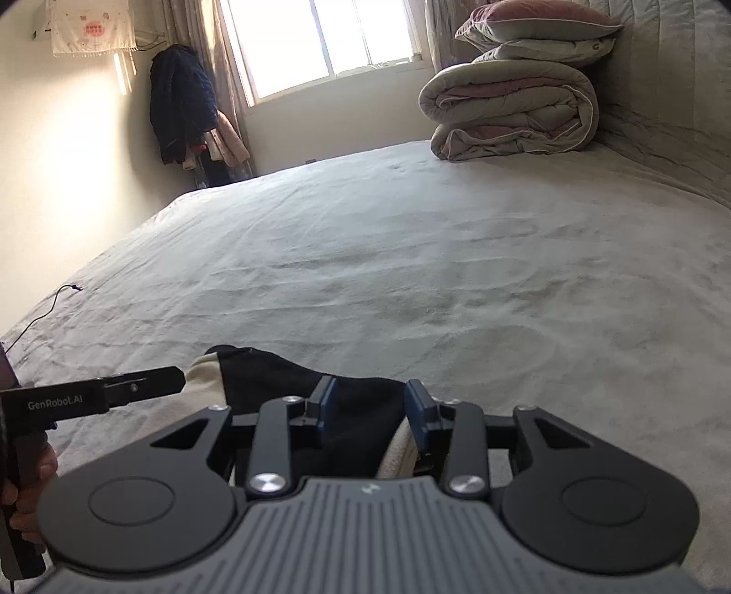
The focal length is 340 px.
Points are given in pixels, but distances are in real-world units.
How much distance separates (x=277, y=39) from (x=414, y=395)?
2944 mm

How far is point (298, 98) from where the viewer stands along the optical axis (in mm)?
2212

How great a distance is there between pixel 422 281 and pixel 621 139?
2.513ft

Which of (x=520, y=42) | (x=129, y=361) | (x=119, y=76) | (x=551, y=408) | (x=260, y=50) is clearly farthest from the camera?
(x=260, y=50)

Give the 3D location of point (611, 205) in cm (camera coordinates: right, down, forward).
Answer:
(36.7, -14.7, 40.1)

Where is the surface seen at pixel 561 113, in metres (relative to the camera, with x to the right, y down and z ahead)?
(0.518, -0.508, 0.696)

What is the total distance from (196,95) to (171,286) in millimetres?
2170

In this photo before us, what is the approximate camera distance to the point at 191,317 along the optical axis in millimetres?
420

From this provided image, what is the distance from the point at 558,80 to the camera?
0.660 m

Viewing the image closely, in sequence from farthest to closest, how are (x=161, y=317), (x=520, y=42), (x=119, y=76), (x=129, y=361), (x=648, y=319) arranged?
(x=119, y=76) > (x=520, y=42) > (x=161, y=317) > (x=129, y=361) > (x=648, y=319)

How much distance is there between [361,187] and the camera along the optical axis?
0.786 metres

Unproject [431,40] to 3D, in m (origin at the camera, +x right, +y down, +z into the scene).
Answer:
(0.413, -1.709, 1.698)

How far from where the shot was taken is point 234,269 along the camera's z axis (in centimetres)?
52.7

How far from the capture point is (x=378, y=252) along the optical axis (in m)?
0.444

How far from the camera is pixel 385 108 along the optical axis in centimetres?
215.8

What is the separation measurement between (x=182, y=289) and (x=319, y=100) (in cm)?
224.5

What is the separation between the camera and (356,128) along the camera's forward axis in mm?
2268

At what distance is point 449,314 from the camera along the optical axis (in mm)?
300

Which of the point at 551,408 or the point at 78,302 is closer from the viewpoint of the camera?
the point at 551,408

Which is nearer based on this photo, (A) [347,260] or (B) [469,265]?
(B) [469,265]

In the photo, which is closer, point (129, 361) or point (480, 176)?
point (129, 361)

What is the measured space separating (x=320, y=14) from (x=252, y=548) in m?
2.922

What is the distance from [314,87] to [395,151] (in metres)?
1.502
